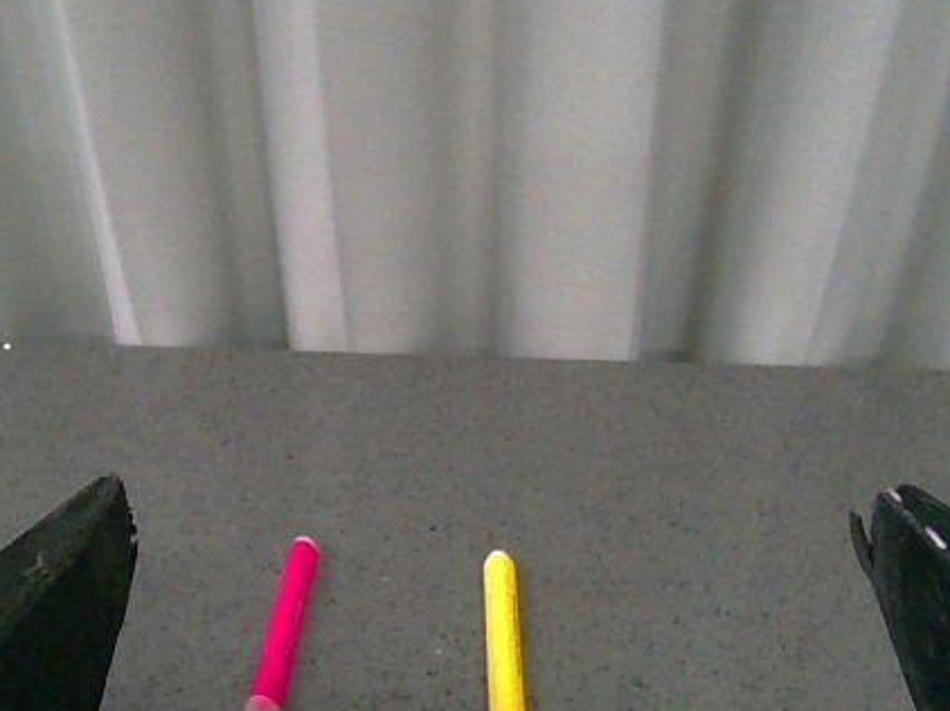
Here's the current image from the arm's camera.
- Distance from the end of the fingers to the yellow marker located at x=503, y=669, please.
- About 13.2 inches
- The pink pen located at x=271, y=651: how far in front of the fingers, along the direction the hand points?
- About 8.0 inches
- What side-to-side motion aligns the claw with the pink pen located at x=271, y=651?
- Left by 2.9 inches
